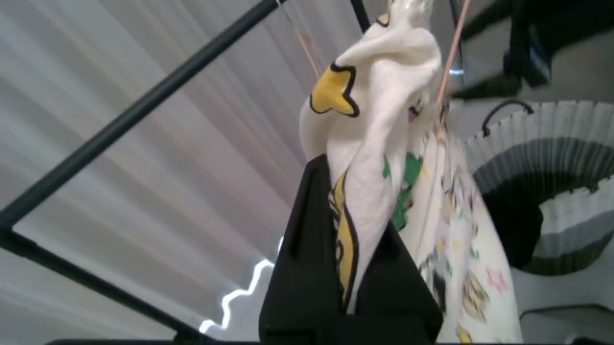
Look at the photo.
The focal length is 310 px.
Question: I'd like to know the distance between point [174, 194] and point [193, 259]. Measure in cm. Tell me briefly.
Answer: Around 29.1cm, point to point.

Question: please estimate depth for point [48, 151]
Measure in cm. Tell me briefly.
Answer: Approximately 81.9cm.

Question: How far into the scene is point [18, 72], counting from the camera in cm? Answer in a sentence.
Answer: Its depth is about 73.3cm.

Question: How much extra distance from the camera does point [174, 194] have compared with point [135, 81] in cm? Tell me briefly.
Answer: Around 19.6cm, I think.

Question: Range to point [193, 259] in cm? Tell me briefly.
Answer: About 119.4cm.

